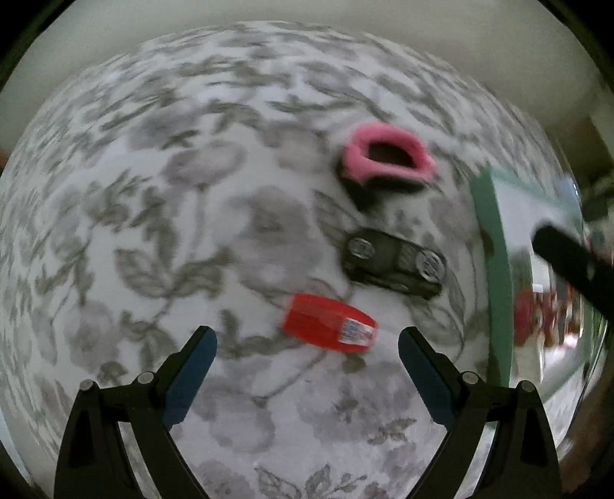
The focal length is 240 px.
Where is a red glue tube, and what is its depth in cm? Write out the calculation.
Position in the image: (328, 325)
Endpoints: (323, 348), (338, 300)
Size in pixels = sqrt((338 - 323)^2 + (348 - 300)^2) = 50 px
Actual size ≈ 2.8 cm
Depth = focal length * actual size / size in pixels = 240 * 2.8 / 50 = 13.4 cm
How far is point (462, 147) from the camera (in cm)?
19.1
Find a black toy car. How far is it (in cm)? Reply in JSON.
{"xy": [393, 262], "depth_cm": 13.0}
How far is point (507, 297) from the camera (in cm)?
13.2
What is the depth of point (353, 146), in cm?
11.9
